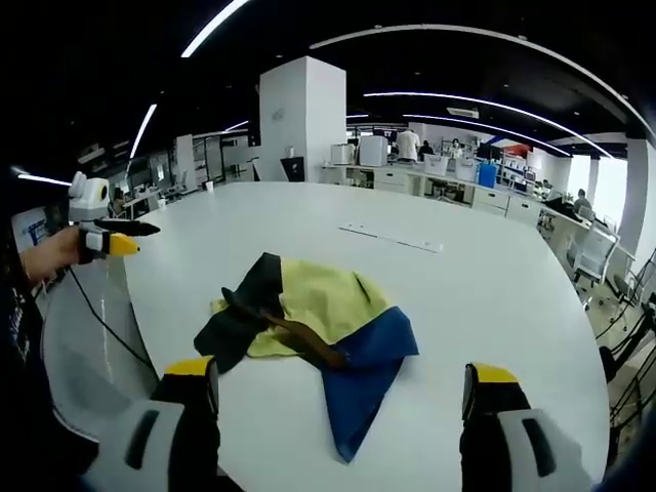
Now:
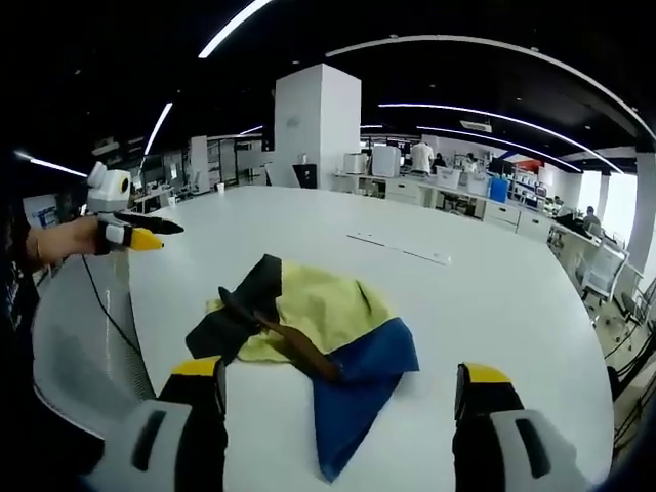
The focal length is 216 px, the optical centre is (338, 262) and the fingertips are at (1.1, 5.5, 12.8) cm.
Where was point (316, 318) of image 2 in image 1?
[318, 311]
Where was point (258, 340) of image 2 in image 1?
[265, 337]
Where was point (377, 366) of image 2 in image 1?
[380, 353]
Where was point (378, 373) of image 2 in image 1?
[381, 359]
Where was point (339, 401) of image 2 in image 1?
[348, 387]
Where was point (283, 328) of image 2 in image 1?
[288, 323]
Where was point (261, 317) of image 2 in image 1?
[267, 314]
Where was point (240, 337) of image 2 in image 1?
[248, 335]
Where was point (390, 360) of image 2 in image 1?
[391, 346]
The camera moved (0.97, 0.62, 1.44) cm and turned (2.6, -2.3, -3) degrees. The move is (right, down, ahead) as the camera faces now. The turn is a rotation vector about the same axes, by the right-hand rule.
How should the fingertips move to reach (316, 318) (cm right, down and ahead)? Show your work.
In image 1: (318, 311)
Lens distortion: small
Corrected for the turn = (318, 311) rotated by (-2.6, 2.3, 3) degrees = (324, 320)
Disparity in x = 324 - 316 = 8 px, too small to triangulate
Estimated depth ≈ 26.9 cm
Right of the camera ≈ -2.9 cm
Down from the camera ≈ 7.1 cm
From the fingertips = (right, down, depth) - fingertips = (-2.9, 7.1, 26.9) - (1.1, 5.5, 12.8) = (-4.0, 1.6, 14.1) cm
Between the fingers? no
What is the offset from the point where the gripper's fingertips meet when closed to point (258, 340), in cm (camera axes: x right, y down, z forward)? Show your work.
In image 1: (265, 337)
Lens distortion: too large to triangulate
Estimated depth ≈ 24.8 cm
Right of the camera ≈ -10.2 cm
Down from the camera ≈ 9.9 cm
From the fingertips = (right, down, depth) - fingertips = (-10.2, 9.9, 24.8) - (1.1, 5.5, 12.8) = (-11.3, 4.4, 12.0) cm
Between the fingers? no
